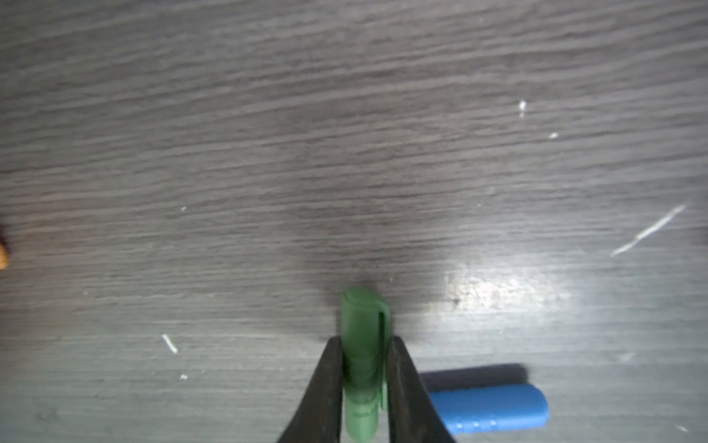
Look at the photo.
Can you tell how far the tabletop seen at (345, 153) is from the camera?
80 mm
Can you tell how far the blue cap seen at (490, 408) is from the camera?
93 mm
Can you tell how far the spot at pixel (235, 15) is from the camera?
72 mm
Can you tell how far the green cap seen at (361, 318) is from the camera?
86 mm
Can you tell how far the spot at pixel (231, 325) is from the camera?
105 mm
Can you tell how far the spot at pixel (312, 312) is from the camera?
99 mm
